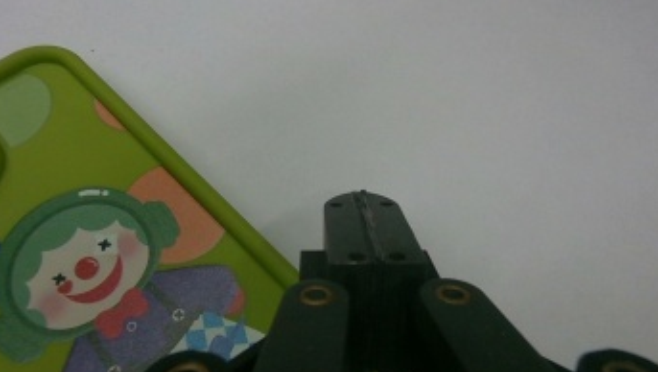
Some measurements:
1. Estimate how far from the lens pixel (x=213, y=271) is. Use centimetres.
11.0
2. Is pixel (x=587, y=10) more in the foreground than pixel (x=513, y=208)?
Nope.
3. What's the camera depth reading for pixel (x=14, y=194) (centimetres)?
11.7
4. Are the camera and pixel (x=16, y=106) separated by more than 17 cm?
Nope.
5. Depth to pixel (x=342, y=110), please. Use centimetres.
15.0
